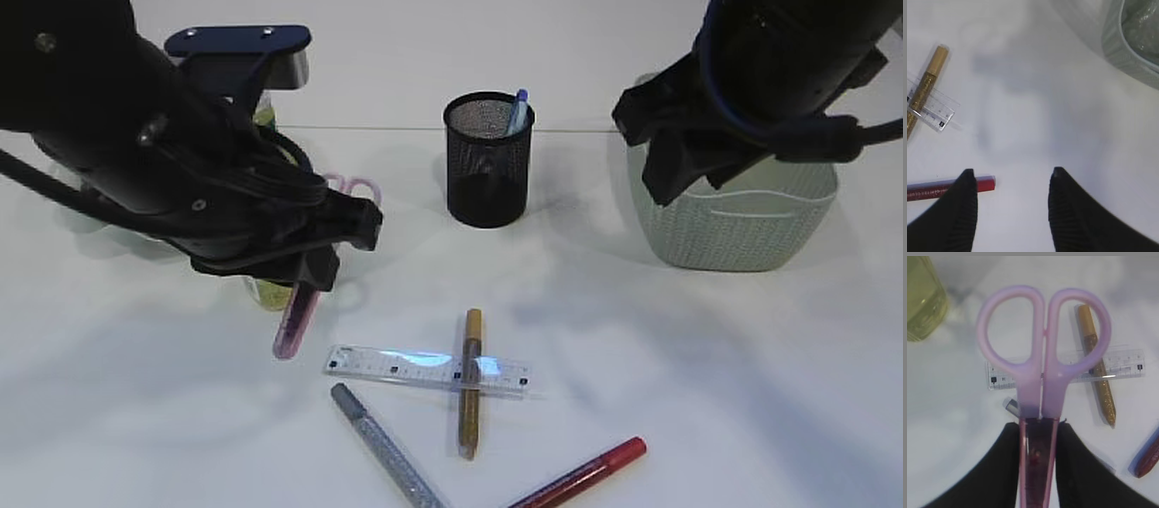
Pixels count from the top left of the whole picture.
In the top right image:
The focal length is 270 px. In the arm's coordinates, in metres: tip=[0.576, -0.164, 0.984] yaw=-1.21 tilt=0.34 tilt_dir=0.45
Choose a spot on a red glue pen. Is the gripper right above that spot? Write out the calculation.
Red glue pen: at (937, 189)
Spot straight below the gripper: (1013, 127)
Error right in the picture ≈ -0.087 m
Error up in the picture ≈ -0.070 m
Picture right, in the arm's axes = (cos(yaw), sin(yaw)) = (cos(-1.21), sin(-1.21)) = (0.353, -0.936)
Picture up, in the arm's axes = (-sin(yaw), cos(yaw)) = (0.936, 0.353)
Move = error right × picture right + error up × picture up = -0.087 × (0.353, -0.936) + (-0.070) × (0.936, 0.353) = (-0.096, 0.057) m
Goal = tip + move = (0.576, -0.164) + (-0.096, 0.057) = (0.480, -0.107) m
Distance to move = √((-0.096)² + 0.057²) = 0.112 m
Lined up (within 0.02 m)? 0.112 ≥ 0.02, so no
